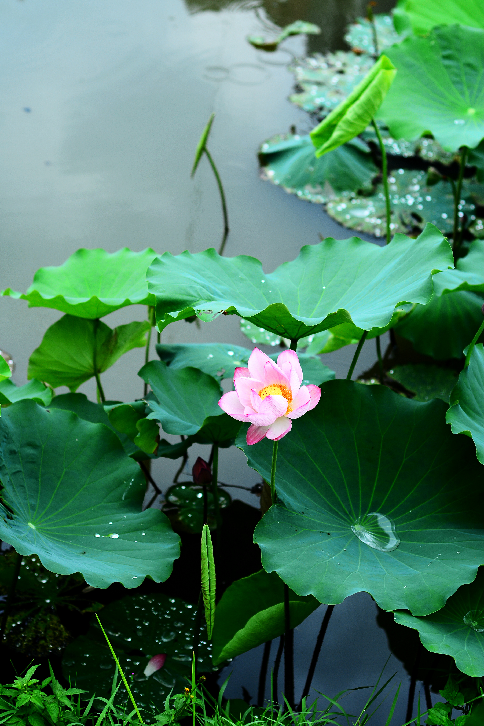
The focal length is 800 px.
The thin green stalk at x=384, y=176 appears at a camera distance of 1.91 m.
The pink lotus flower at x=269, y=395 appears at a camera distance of 1.11 m.
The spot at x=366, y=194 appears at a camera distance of 2.42 m.
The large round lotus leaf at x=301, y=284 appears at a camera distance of 1.48 m.
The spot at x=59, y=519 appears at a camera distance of 1.33 m.
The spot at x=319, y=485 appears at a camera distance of 1.37 m.
